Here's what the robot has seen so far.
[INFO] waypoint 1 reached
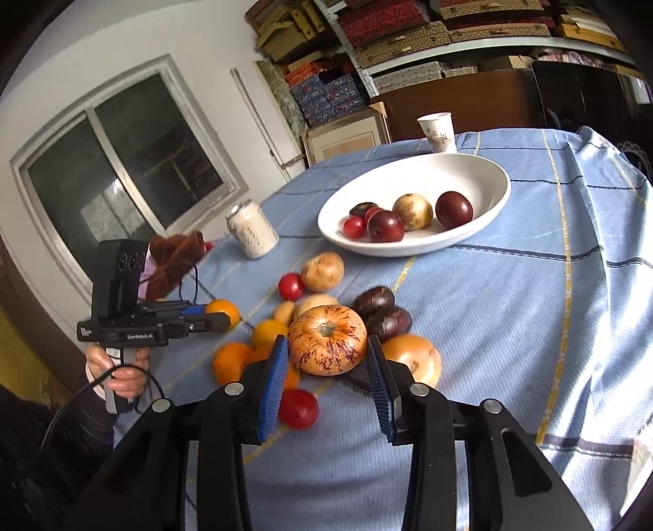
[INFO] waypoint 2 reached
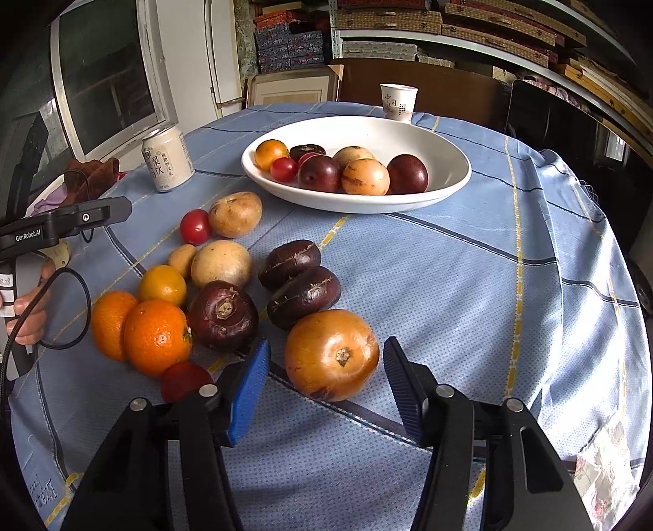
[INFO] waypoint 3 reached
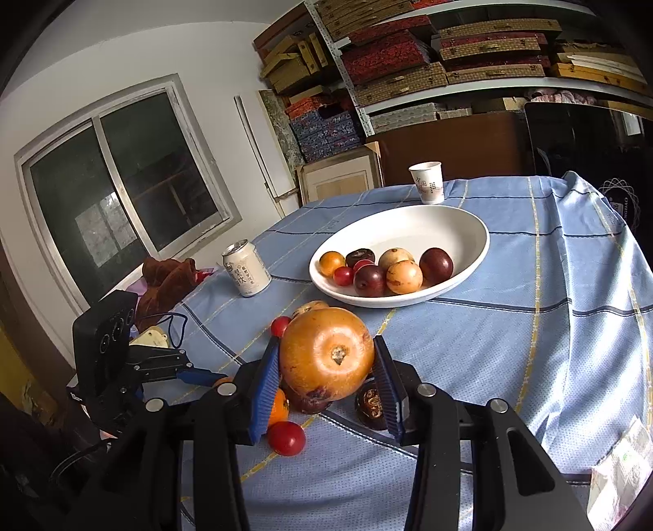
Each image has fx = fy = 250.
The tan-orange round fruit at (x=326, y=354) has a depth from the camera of 4 in.
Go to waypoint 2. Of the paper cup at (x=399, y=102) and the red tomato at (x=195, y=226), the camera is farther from the paper cup.
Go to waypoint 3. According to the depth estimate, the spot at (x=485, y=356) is 7 in from the camera.
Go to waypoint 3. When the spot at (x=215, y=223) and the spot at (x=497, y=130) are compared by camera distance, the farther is the spot at (x=215, y=223).
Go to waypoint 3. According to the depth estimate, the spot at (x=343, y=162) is 57 in from the camera.
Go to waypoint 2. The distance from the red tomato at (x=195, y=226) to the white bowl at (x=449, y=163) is 11 in.
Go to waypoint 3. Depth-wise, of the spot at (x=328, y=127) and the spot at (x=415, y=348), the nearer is the spot at (x=415, y=348).
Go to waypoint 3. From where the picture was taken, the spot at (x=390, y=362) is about 4 in away.
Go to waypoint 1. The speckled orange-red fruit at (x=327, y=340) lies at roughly 5 in from the camera.
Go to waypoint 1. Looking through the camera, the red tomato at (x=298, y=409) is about 6 in away.
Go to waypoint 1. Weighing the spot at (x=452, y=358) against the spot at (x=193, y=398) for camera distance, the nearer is the spot at (x=452, y=358).
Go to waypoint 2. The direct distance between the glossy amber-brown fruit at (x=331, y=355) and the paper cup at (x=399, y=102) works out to 18 in.
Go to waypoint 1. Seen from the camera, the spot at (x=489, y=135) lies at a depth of 16 in.
